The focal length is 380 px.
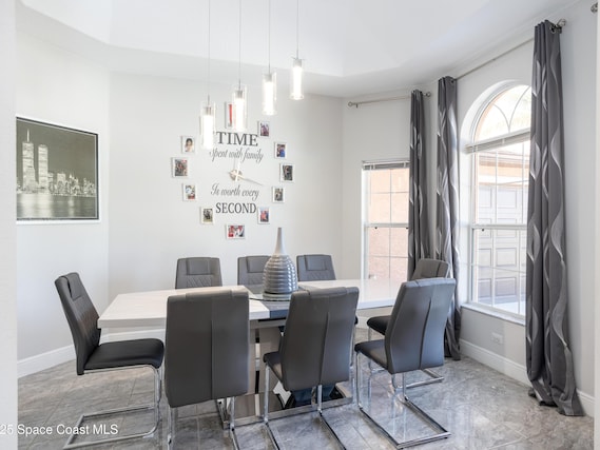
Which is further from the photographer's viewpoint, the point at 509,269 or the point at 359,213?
the point at 359,213

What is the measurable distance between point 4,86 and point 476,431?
2.82 meters

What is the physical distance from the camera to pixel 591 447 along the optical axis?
2161mm

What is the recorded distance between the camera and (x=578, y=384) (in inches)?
102

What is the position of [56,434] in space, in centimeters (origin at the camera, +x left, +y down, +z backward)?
(150, 130, -241)

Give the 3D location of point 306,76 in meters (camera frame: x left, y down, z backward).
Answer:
(-0.07, -1.60, -4.09)

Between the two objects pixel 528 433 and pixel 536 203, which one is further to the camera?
pixel 536 203

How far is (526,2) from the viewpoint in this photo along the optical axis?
268cm

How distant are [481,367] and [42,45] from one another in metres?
4.83

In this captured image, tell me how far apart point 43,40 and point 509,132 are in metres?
4.19

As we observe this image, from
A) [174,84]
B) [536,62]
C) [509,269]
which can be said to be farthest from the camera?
[174,84]

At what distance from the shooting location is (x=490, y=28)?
3084mm

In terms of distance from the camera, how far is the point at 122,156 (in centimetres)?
407

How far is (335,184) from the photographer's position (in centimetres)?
484

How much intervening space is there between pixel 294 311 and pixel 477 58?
303 cm

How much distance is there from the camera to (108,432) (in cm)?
244

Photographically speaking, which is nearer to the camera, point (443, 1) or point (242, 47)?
point (443, 1)

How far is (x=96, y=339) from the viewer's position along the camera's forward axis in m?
2.52

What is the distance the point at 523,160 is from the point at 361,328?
2580mm

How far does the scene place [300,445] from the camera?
2.25 metres

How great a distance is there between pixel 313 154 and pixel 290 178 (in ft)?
1.42

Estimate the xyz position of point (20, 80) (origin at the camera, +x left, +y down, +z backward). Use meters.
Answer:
(2.33, -1.21, -3.26)

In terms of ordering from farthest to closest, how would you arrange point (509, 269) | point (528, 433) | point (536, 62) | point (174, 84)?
point (174, 84) → point (509, 269) → point (536, 62) → point (528, 433)
